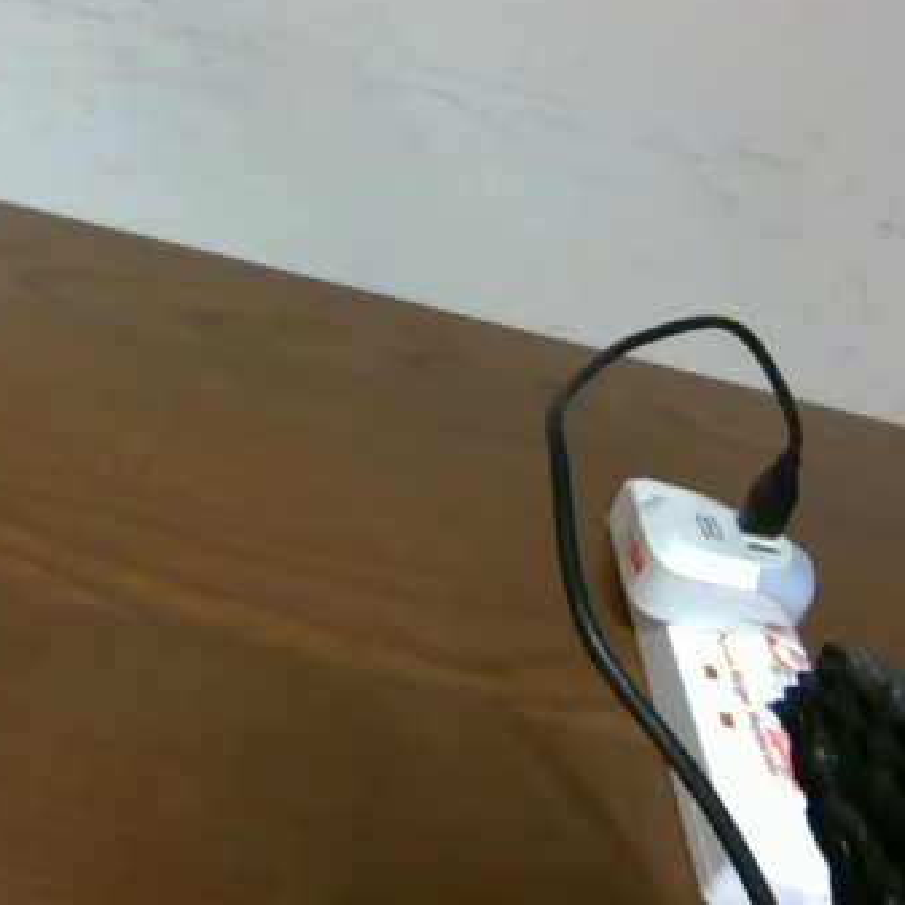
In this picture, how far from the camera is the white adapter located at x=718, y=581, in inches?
12.8 inches.

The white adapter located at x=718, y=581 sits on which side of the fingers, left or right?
Right for the white adapter located at x=718, y=581.

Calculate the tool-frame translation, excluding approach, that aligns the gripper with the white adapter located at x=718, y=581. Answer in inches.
Move the gripper 5.5 inches to the right and 4.7 inches down.

